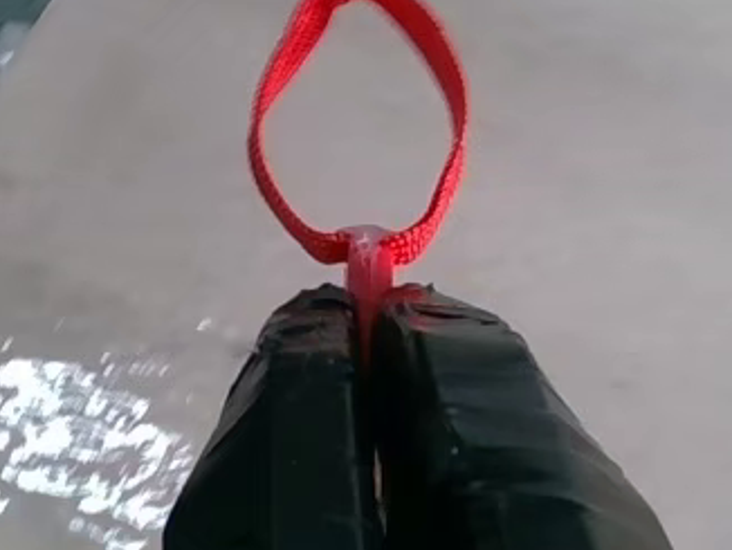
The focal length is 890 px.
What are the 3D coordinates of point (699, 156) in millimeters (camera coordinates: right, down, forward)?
(78, -28, 216)

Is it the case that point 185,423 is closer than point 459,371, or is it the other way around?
point 459,371

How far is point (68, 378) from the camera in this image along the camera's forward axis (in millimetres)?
156

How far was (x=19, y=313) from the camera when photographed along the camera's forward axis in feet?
0.527

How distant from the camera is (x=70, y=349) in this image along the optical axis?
0.522ft

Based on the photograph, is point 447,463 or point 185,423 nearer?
point 447,463

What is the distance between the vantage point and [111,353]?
16.0cm

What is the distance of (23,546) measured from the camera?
0.139 m

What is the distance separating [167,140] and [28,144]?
30mm

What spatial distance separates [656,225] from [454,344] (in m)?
0.138

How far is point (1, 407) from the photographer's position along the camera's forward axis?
150 millimetres

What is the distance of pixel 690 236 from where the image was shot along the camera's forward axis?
0.201m

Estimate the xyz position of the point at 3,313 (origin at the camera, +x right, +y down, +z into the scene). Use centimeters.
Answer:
(-6.8, 0.7, 16.0)

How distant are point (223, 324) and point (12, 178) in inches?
2.16

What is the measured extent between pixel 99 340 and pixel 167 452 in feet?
0.083

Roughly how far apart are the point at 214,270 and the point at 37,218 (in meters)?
0.038

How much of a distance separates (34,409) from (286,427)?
10.0 cm

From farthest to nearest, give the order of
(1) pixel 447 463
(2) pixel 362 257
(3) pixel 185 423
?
1. (3) pixel 185 423
2. (2) pixel 362 257
3. (1) pixel 447 463

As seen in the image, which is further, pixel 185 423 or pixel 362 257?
pixel 185 423

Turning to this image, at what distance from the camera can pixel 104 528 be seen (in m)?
0.143

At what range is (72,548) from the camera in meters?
0.140

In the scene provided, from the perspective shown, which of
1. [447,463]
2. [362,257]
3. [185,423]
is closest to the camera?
[447,463]

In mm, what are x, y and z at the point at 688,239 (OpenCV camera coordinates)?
(69, -8, 200)
